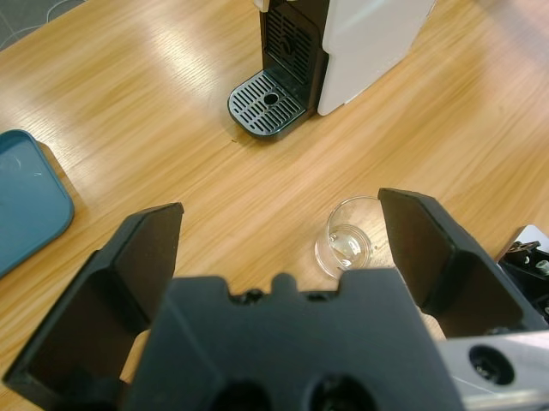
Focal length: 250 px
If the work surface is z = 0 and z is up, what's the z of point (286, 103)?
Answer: roughly 2.6 centimeters
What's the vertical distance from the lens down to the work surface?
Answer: roughly 29.4 centimeters
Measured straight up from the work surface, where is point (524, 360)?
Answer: roughly 24.6 centimeters
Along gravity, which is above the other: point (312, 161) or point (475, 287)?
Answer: point (475, 287)
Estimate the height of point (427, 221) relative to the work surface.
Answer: roughly 21.4 centimeters
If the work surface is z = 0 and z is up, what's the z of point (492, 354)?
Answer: roughly 24.3 centimeters
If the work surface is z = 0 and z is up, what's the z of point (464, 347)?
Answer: roughly 24.3 centimeters
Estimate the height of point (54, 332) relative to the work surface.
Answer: roughly 23.1 centimeters
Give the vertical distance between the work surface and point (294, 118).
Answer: roughly 2.5 centimeters
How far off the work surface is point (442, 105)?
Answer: roughly 0.0 centimeters
